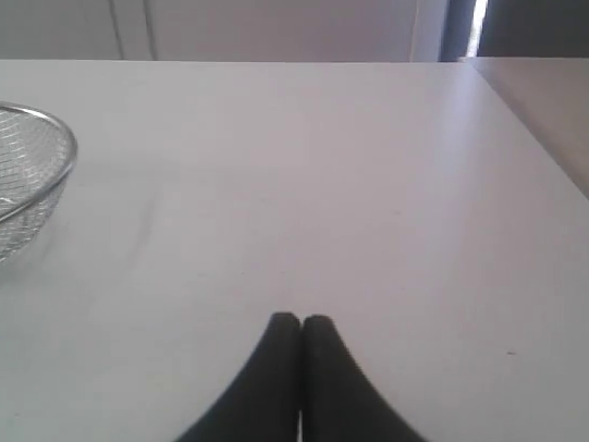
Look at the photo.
The distance from the camera to pixel <490, 268> comes out to 370mm.
The distance separating pixel <135, 440> and the basket @ <31, 203> is roughly 151mm.
As the crow flies, pixel <98, 84> to pixel <85, 93> is 28mm.
Taking depth into account, pixel <61, 383> and pixel <490, 268> are 277mm apart.
The basket @ <31, 203> lies at roughly 322mm from the camera.
